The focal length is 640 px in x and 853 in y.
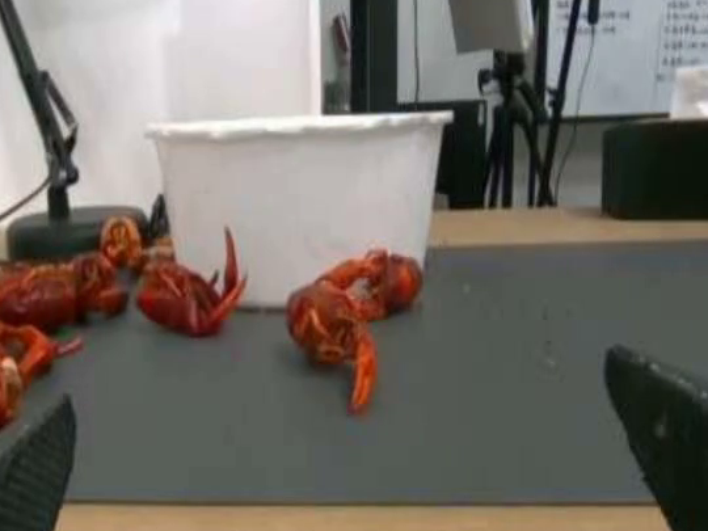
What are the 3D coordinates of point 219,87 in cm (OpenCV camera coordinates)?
(-15.9, -15.6, 75.4)

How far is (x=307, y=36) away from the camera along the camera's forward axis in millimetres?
736

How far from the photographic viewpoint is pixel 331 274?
39.5 centimetres

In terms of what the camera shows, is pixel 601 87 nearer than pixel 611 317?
No

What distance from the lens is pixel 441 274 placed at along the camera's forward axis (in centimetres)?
49.8

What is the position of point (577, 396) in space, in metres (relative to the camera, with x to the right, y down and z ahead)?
(0.097, 0.044, 0.292)

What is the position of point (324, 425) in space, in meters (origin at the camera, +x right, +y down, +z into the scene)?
(-0.013, 0.051, 0.267)

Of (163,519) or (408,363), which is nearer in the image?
(163,519)

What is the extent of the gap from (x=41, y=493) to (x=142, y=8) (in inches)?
29.47

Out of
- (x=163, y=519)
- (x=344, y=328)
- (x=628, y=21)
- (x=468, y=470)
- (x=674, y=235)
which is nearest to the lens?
(x=163, y=519)

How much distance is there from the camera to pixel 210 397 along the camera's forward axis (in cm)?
29.1

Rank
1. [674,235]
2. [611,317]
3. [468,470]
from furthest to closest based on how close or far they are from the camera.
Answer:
[674,235] → [611,317] → [468,470]

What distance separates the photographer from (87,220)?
0.609 metres

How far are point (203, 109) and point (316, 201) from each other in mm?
413

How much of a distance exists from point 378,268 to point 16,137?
1.948 feet

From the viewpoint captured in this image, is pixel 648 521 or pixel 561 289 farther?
pixel 561 289

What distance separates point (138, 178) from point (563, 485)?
2.230 feet

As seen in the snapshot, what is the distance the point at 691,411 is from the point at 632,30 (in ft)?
8.749

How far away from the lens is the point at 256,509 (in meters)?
0.212

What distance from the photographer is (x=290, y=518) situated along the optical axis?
208 mm

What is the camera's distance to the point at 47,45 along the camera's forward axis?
0.764 metres

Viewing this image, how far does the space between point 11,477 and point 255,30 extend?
691mm

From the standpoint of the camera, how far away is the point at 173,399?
0.291m
